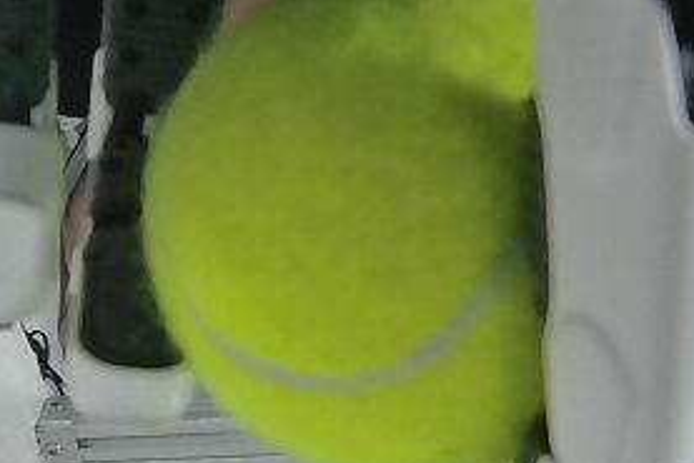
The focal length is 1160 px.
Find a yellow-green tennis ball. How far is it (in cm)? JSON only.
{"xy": [336, 166], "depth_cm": 10.4}
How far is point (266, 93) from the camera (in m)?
0.106
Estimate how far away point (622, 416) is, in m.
0.089
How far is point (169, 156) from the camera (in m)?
0.113
